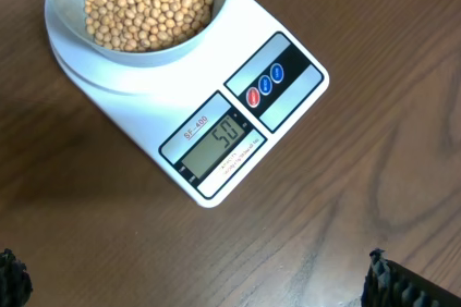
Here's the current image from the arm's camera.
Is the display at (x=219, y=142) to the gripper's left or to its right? Right!
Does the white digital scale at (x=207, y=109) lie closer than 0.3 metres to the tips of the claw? Yep
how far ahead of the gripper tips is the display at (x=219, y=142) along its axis About 17.6 centimetres along the axis.
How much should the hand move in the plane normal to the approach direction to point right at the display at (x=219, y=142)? You'd move 1.6 centimetres to the right and 3.9 centimetres down.
